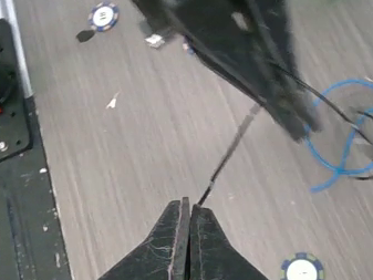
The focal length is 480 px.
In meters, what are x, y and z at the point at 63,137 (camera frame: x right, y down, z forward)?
(-0.148, -0.002, 0.580)

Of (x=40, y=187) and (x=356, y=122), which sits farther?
(x=40, y=187)

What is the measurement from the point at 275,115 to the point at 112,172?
1.061ft

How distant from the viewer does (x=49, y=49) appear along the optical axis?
63.0 cm

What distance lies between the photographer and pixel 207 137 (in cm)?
51.8

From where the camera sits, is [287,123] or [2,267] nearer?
[287,123]

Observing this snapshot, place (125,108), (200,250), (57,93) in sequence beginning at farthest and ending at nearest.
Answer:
(57,93) > (125,108) > (200,250)

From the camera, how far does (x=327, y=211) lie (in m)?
0.454

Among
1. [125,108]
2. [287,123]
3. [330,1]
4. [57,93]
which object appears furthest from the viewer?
[57,93]

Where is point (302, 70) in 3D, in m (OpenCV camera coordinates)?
(0.123, -0.073, 0.506)

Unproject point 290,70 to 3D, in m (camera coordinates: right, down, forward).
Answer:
(0.050, -0.034, 0.233)

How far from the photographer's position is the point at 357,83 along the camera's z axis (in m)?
0.482

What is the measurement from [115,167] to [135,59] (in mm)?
134

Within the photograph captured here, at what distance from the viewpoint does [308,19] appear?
0.522m

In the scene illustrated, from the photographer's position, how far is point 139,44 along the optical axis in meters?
0.584

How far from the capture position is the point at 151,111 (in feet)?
1.808

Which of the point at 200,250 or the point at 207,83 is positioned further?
the point at 207,83

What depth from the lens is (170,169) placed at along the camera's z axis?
521 millimetres

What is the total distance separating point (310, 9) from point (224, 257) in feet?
1.555

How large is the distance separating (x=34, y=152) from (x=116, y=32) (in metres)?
0.178

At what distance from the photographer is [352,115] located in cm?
47.4

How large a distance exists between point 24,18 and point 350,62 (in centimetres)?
43.1

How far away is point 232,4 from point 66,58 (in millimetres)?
441
